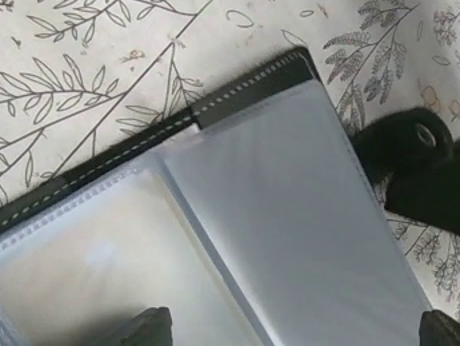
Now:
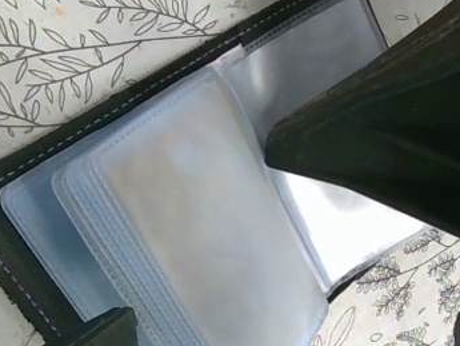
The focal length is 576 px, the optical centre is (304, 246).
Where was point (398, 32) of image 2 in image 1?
[307, 30]
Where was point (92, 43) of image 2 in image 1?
out of view
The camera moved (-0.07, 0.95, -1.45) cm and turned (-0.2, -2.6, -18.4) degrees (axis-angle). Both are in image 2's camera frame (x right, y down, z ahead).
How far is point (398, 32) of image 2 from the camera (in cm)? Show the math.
Match in image 1: (307, 30)
Lens distortion: small
Corrected for the turn = (307, 30) rotated by (0.2, 2.6, 18.4) degrees = (401, 43)
Shift in y = 43 − 32 = 11 px
Pixels from centre = 43 − 246 = -203 px
Depth = (focal length × move down − pixels from centre × move ahead) ÷ shift = (576 × 0.95 − (-203) × (-1.45)) ÷ 11 = (547.2 − 294.35) ÷ 11 = 252.85 ÷ 11 = 23.0 cm
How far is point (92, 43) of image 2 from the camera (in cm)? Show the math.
Match in image 1: out of view, so can't triangulate
Depth by eye ≈ 16.0 cm
